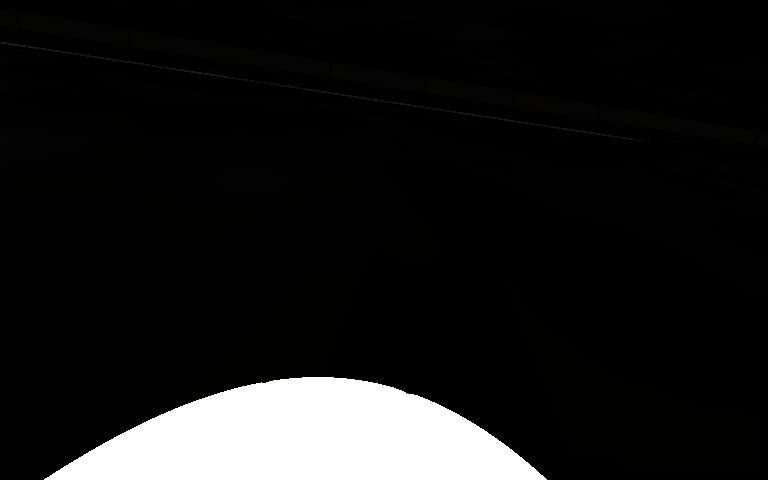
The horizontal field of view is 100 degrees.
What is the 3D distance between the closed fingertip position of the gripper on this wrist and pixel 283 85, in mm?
158

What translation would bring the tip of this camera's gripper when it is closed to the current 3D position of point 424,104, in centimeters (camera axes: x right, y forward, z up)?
(4.7, 12.7, 12.3)

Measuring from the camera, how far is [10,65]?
12.8 cm

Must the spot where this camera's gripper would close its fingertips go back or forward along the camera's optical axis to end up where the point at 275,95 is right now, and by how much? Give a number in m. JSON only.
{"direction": "back", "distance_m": 0.030}

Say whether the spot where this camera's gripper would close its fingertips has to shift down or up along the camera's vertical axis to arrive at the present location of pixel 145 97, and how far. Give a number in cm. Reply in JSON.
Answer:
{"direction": "up", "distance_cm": 2.8}

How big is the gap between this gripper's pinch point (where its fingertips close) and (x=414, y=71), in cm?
77.5

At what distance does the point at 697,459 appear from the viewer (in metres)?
0.017

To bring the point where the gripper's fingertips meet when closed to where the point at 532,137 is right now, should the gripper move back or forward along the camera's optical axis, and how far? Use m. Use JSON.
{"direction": "back", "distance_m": 0.037}

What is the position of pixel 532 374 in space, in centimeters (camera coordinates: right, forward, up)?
(0.9, 2.1, -0.9)

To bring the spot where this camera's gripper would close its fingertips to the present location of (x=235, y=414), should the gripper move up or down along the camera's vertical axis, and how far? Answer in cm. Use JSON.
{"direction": "down", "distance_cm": 4.6}

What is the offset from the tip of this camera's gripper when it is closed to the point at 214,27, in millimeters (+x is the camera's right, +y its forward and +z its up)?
(-240, 257, 289)

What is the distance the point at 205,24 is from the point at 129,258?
0.555 meters

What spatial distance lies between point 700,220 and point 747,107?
537 millimetres

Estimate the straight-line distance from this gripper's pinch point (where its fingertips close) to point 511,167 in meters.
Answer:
0.129

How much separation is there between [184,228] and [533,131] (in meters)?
0.226

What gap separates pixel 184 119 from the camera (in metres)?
0.080

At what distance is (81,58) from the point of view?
0.222m

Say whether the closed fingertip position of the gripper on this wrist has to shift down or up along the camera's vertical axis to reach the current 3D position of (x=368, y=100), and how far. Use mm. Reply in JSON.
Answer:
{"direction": "up", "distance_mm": 94}

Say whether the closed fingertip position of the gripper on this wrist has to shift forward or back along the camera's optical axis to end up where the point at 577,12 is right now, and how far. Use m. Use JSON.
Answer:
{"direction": "back", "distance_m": 0.081}

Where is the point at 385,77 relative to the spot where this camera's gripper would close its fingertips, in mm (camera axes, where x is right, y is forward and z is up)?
(10, 918, 550)
